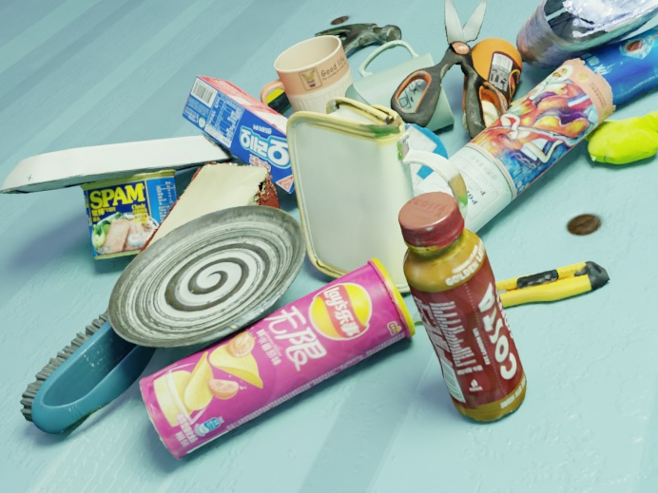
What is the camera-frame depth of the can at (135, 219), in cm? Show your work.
Edges: (86, 212), (178, 195)
Actual span parallel to the image plane ≈ 10.1 cm
Span in the image = √((178 − 86)² + (212 − 195)²) = 94 px
Focal length ≈ 870 px
Depth = focal length × actual span / span in the image = 870 × 10.1 / 94 = 93.5 cm
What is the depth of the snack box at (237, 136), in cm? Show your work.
Edges: (184, 106), (293, 178)
Actual span parallel to the image plane ≈ 14.6 cm
Span in the image = √((293 − 184)² + (178 − 106)²) = 131 px
Depth = focal length × actual span / span in the image = 870 × 14.6 / 131 = 97.0 cm
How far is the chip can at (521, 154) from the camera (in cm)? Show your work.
Edges: (464, 214), (611, 86)
Actual span parallel to the image plane ≈ 18.2 cm
Span in the image = √((611 − 464)² + (214 − 86)²) = 195 px
Depth = focal length × actual span / span in the image = 870 × 18.2 / 195 = 81.2 cm
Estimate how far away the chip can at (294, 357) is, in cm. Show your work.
Edges: (152, 425), (400, 295)
Actual span parallel to the image plane ≈ 22.3 cm
Span in the image = √((400 − 152)² + (425 − 295)²) = 280 px
Depth = focal length × actual span / span in the image = 870 × 22.3 / 280 = 69.3 cm
